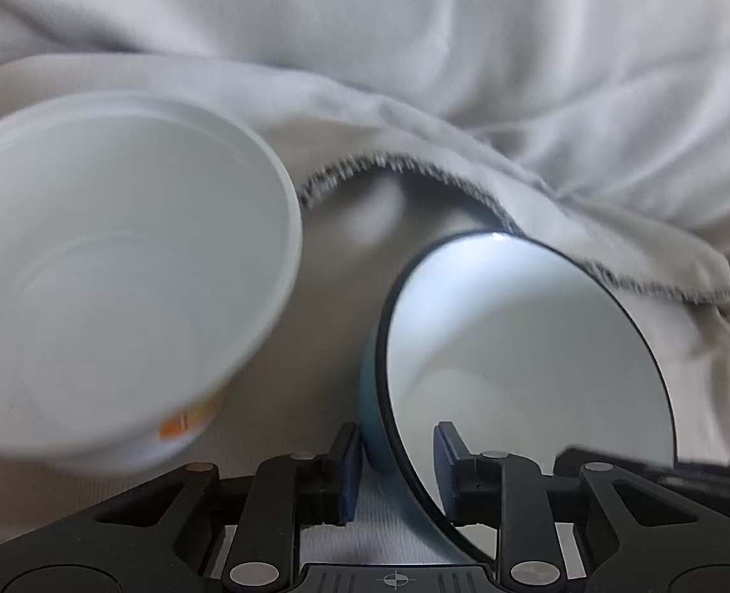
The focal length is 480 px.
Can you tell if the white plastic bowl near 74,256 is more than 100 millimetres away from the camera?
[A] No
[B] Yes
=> [B] Yes
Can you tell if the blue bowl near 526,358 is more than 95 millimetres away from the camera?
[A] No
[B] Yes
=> [B] Yes
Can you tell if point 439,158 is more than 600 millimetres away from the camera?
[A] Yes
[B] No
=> [B] No
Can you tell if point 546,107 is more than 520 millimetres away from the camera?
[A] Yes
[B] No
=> [B] No
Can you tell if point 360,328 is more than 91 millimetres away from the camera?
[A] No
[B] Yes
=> [B] Yes
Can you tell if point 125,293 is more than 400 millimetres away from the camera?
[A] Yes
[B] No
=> [B] No
